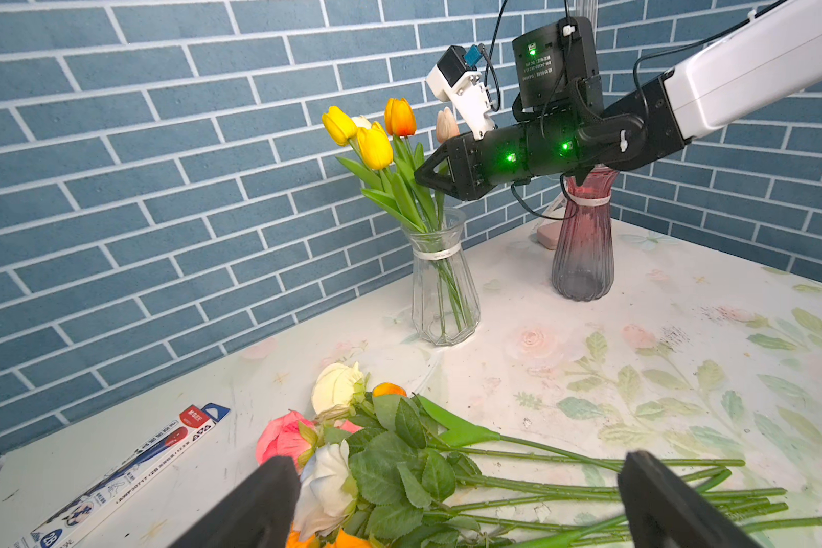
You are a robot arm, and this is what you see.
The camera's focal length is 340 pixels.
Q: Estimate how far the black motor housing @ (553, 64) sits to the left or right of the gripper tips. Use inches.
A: About 3.5 inches right.
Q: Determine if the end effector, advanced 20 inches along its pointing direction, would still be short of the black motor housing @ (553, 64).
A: Nope.
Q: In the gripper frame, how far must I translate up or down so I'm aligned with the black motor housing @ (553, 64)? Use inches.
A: Jog 3.9 inches up.
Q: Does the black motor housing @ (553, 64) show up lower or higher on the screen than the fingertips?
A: The black motor housing @ (553, 64) is higher in the photo.
